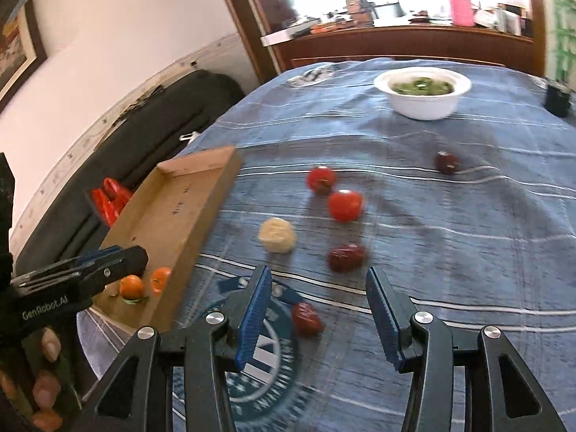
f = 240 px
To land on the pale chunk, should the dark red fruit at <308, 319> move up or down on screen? up
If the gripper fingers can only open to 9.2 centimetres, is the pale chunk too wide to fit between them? no
